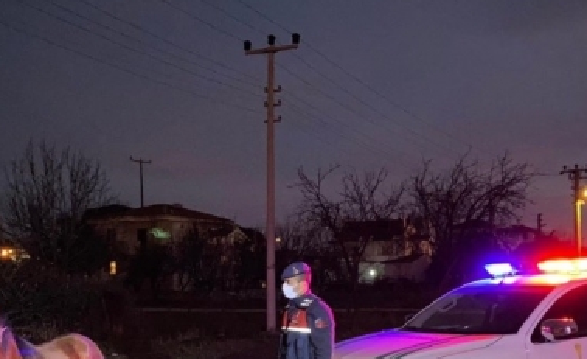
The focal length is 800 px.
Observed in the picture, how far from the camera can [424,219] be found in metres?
27.0

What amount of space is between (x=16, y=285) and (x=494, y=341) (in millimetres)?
13911

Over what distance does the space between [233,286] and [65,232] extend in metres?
23.6

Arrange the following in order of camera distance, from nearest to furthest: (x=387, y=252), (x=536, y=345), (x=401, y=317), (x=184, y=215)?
(x=536, y=345) → (x=401, y=317) → (x=387, y=252) → (x=184, y=215)

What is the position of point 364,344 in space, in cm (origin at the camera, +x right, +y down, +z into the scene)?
(64, 150, 725)

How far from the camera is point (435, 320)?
812cm

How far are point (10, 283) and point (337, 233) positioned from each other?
12451 mm

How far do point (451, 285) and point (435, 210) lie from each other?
8.43ft

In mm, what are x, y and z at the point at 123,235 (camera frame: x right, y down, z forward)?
(-14006, 4620, 65694)

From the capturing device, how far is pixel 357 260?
26.8 metres

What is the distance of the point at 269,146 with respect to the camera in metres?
22.8

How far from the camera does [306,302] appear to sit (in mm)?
6218

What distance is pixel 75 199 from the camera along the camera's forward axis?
1019 inches

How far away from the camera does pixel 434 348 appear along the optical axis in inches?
261

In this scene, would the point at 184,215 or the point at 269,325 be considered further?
the point at 184,215

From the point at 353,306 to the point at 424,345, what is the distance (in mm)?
21559

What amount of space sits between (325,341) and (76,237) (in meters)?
20.5

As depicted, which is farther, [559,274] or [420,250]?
[420,250]

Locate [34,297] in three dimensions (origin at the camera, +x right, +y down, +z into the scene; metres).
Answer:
(-5.93, 2.71, 18.16)

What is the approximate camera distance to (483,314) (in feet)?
25.4

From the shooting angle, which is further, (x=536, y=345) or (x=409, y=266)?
(x=409, y=266)

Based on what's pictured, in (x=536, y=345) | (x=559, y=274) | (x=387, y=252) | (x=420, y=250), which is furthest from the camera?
(x=387, y=252)

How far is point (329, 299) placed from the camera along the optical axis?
125 feet
